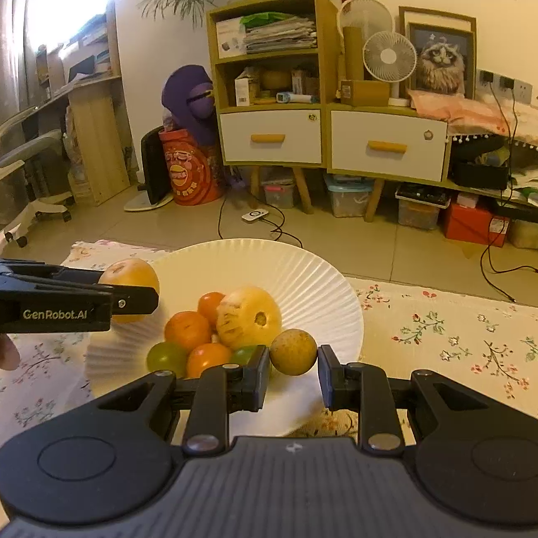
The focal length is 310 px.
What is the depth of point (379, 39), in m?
0.747
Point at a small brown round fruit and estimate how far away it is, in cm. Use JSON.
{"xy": [294, 352], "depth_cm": 13.6}
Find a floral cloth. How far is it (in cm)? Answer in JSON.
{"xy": [482, 344], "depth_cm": 22.6}
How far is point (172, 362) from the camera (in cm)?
19.3
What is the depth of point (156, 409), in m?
0.067
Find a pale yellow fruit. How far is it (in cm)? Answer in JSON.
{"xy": [249, 317], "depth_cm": 21.4}
